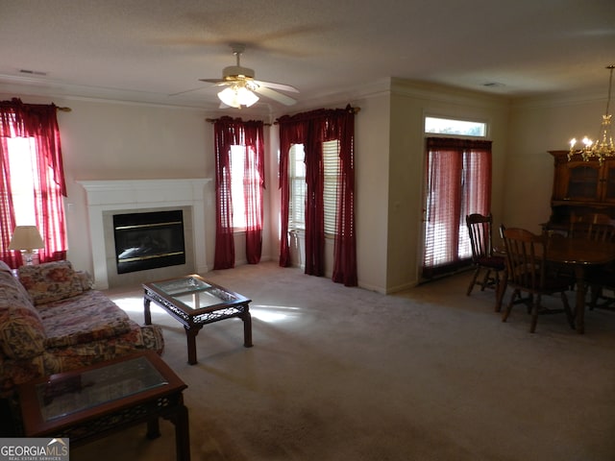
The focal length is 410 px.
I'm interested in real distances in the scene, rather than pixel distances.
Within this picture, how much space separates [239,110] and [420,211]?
122 inches

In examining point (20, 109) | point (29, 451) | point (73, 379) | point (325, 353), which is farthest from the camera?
point (20, 109)

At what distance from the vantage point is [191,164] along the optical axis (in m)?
5.93

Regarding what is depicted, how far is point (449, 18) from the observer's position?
2.73 meters

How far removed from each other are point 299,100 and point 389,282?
2.83 meters

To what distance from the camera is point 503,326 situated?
3.94m

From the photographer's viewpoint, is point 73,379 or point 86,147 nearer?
point 73,379

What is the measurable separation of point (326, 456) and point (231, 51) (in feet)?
10.1

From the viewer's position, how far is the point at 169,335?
3.81 meters

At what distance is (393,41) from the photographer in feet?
10.6

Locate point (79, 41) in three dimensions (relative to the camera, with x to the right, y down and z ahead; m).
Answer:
(-1.75, -1.45, 3.13)

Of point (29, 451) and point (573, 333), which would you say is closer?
point (29, 451)

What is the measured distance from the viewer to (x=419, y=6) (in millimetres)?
2510

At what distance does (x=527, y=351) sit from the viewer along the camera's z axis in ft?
11.2

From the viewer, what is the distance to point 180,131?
5.76 meters

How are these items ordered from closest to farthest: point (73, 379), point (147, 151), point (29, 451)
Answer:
point (29, 451), point (73, 379), point (147, 151)

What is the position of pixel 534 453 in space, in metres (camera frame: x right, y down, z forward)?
(1.23, 1.21, 2.20)

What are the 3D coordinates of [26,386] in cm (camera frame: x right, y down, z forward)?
(-143, 79, 208)

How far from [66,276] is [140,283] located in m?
1.77

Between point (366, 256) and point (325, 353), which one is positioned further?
point (366, 256)

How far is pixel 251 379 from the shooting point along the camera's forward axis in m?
3.00

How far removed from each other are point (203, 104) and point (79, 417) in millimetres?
4839

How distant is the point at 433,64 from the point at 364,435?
338 centimetres
